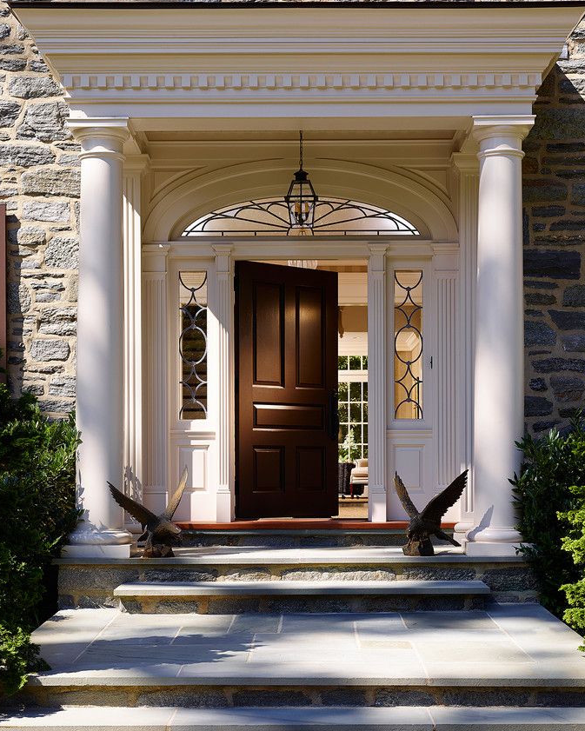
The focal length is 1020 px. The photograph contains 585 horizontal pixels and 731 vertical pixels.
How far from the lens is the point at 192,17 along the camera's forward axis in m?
6.83

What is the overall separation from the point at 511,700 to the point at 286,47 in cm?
442

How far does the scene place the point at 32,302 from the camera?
26.2 ft

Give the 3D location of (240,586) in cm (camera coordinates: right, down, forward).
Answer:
(-34, 142, 662)

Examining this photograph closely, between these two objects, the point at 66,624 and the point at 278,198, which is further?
the point at 278,198

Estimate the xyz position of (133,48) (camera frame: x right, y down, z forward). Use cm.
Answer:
(-108, -216, 690)

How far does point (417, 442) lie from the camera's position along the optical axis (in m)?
8.53

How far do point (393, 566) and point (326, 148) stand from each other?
355 cm

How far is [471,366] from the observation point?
8208 mm

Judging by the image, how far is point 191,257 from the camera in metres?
8.54

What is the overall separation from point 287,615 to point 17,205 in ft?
12.6

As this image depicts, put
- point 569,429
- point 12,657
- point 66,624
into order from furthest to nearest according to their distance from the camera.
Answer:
point 569,429
point 66,624
point 12,657

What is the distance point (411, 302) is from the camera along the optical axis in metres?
8.63

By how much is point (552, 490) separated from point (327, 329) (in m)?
3.03

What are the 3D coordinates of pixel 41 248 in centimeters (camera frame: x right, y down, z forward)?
(-197, -92, 800)

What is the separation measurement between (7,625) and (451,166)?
5.23 meters

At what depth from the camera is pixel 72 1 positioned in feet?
22.7

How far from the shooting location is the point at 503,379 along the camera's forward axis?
6.92 meters

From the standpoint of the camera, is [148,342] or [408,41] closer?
[408,41]

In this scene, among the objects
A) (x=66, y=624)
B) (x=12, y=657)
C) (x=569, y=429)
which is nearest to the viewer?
(x=12, y=657)

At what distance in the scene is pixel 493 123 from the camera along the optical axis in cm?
701

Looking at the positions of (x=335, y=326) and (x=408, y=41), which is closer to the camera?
(x=408, y=41)

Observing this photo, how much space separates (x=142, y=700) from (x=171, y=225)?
14.7ft
